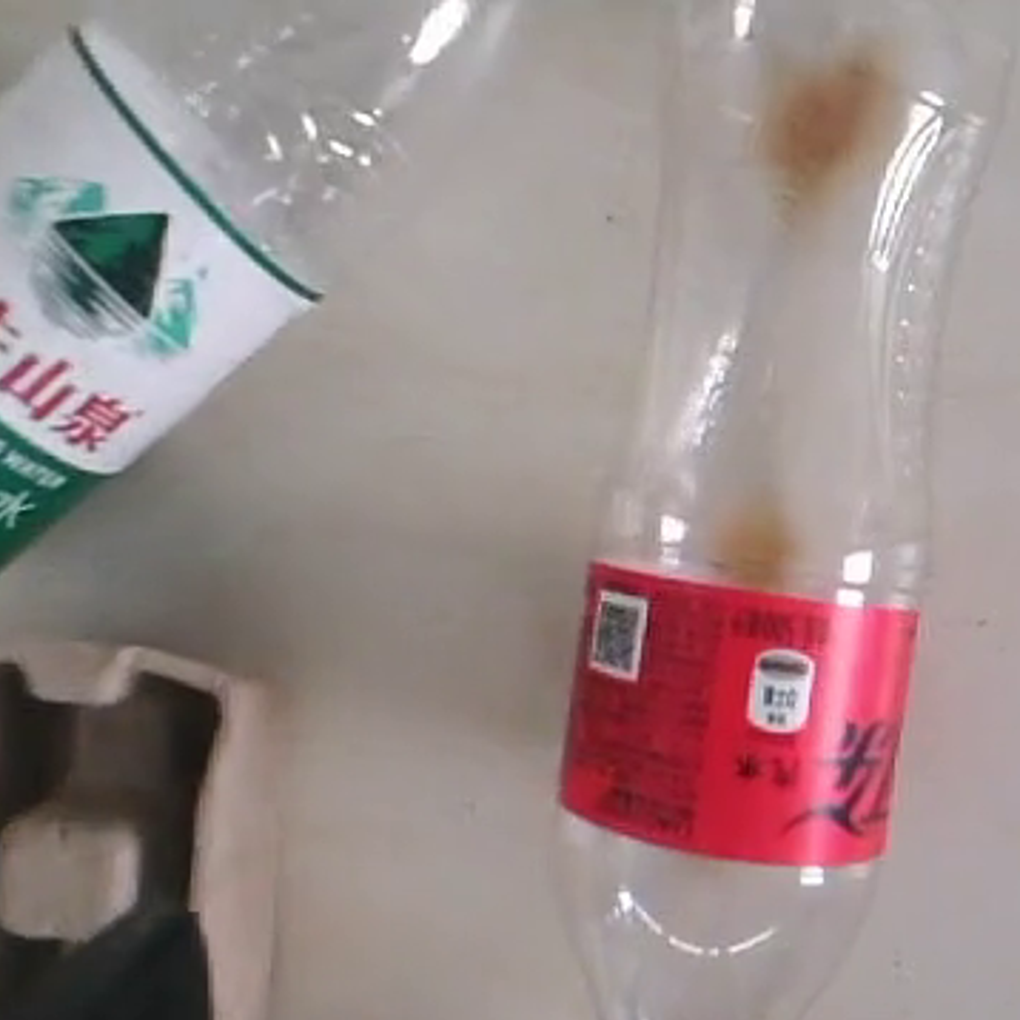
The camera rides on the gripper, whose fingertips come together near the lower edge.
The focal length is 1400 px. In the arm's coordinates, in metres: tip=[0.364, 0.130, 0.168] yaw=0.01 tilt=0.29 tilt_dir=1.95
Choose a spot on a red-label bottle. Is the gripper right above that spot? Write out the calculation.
Red-label bottle: at (736, 742)
Spot straight below the gripper: (717, 761)
Offset right in the picture ~ 0.003 m
Offset up in the picture ~ 0.004 m
Picture right, in the arm's axes = (cos(yaw), sin(yaw)) = (cos(0.01), sin(0.01)) = (1.000, 0.010)
Picture up, in the arm's axes = (-sin(yaw), cos(yaw)) = (-0.010, 1.000)
Move = offset right * picture right + offset up * picture up = 0.003 * (1.000, 0.010) + 0.004 * (-0.010, 1.000) = (0.003, 0.004) m
New position = tip + move = (0.364, 0.130) + (0.003, 0.004) = (0.367, 0.134) m
Distance to move = sqrt(0.003**2 + 0.004**2) = 0.005 m
Lined up (within 0.02 m)? 0.005 < 0.02, so yes
